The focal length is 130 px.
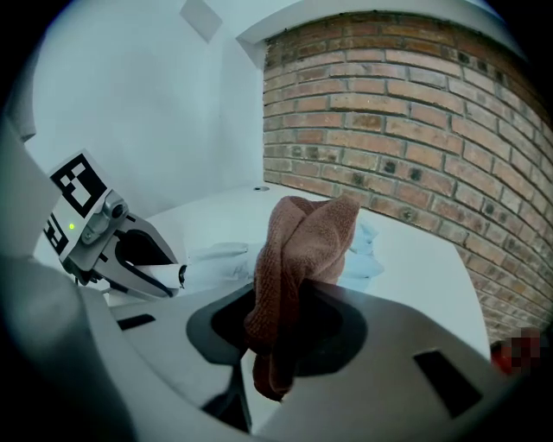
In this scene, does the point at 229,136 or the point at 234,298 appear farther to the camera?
the point at 229,136

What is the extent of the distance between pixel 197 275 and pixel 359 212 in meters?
0.425

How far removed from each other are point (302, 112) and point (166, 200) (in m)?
0.569

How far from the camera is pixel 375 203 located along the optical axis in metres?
0.358

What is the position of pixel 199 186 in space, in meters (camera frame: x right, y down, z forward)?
(-0.293, -0.116, 0.433)

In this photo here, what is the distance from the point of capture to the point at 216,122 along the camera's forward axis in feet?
1.277

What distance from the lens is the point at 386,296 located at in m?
0.138

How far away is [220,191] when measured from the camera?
0.499 metres

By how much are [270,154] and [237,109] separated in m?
0.238

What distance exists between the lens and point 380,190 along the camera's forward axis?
1.101 feet

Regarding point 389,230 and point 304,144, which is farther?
point 304,144

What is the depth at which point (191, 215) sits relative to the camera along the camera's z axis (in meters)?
0.325

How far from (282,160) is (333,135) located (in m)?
0.227

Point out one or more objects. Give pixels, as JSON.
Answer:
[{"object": "bunched brown terry cloth", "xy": [301, 245]}]

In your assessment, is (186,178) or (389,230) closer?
(389,230)

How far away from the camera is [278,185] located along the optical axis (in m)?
0.584

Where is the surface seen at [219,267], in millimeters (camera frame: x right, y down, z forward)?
(-61, 51, 123)

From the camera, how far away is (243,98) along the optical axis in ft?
1.358
